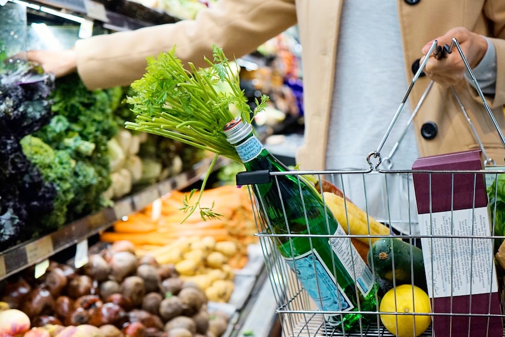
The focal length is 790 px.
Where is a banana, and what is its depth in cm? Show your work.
Location: (354, 218)
Endpoints: (323, 195), (388, 235)
Size in pixels = sqrt((388 - 323)**2 + (235 - 195)**2) = 76 px
Actual size ~ 10.0 cm
Distance from the camera = focal length * actual size / size in pixels = 790 * 10.0 / 76 = 103.9 cm
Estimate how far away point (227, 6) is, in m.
1.472
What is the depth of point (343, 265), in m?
0.960
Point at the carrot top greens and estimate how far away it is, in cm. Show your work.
Location: (191, 106)
Endpoints: (163, 54), (218, 215)
Size in pixels = sqrt((218 - 163)**2 + (215 - 54)**2) = 170 px
Actual size ~ 19.8 cm
Distance from the camera = focal length * actual size / size in pixels = 790 * 19.8 / 170 = 92.0 cm
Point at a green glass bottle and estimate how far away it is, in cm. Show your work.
Location: (309, 251)
Endpoints: (232, 121), (365, 324)
Size in pixels = sqrt((365 - 232)**2 + (324 - 121)**2) = 243 px
Actual size ~ 30.0 cm
Distance from the camera = focal length * actual size / size in pixels = 790 * 30.0 / 243 = 97.5 cm
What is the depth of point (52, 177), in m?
1.421
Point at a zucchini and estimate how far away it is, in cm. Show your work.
Location: (401, 262)
Endpoints: (371, 247), (425, 278)
Size in pixels = sqrt((425 - 371)**2 + (278 - 247)**2) = 62 px
Actual size ~ 7.6 cm
Distance from the camera = focal length * actual size / size in pixels = 790 * 7.6 / 62 = 96.8 cm
